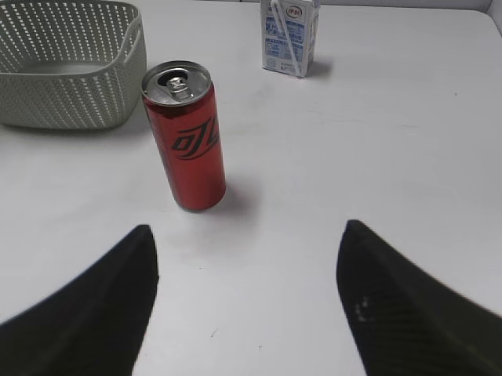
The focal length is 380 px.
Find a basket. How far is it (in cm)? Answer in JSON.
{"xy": [74, 55], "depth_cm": 54.8}
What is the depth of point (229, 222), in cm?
37.4
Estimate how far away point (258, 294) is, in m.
0.327
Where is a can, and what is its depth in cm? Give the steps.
Position in the image: (178, 88)
Edges: (157, 143), (218, 126)
Apparent size = sqrt((218 - 157)^2 + (143 - 126)^2) = 63 px
True size ≈ 5.2 cm
Distance = focal length * true size / apparent size = 380 * 5.2 / 63 = 31.4 cm
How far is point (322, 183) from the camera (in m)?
0.398
